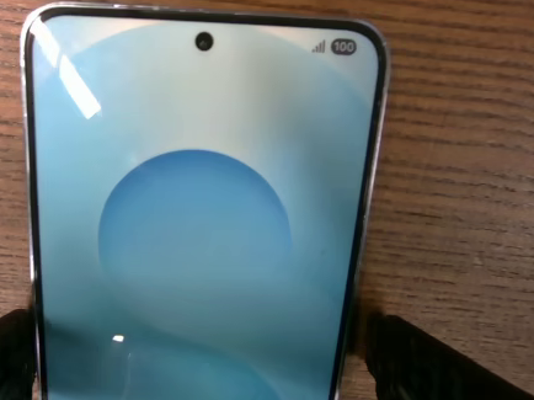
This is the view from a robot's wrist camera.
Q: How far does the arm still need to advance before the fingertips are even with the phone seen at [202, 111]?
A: 1.0 centimeters
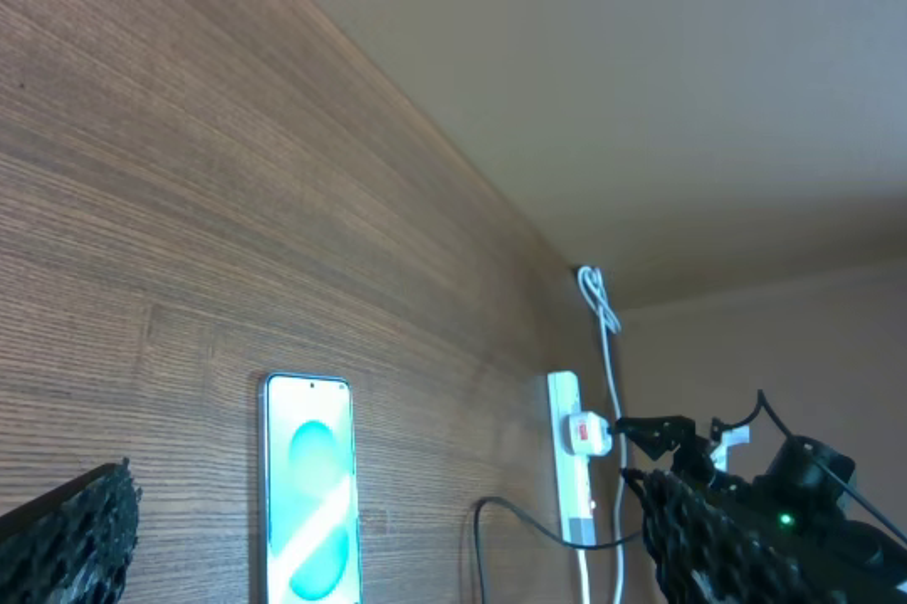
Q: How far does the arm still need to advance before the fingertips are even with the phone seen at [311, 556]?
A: 13.0 centimeters
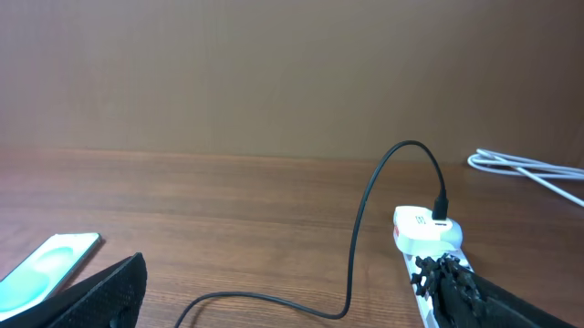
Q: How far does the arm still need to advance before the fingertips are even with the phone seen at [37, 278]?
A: 16.5 centimeters
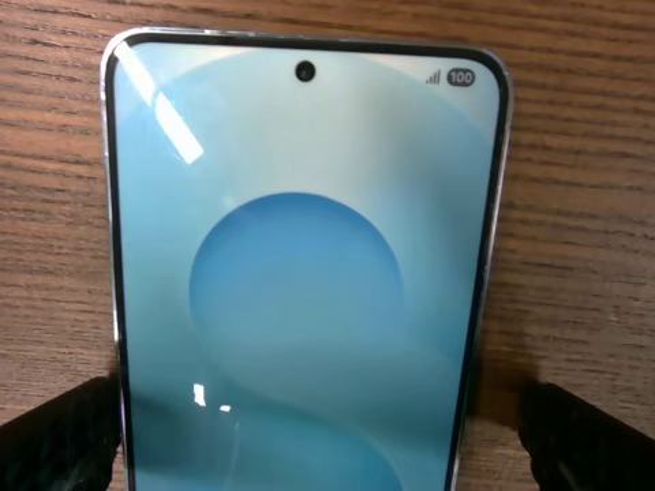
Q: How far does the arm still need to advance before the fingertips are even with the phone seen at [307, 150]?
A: 0.9 centimeters
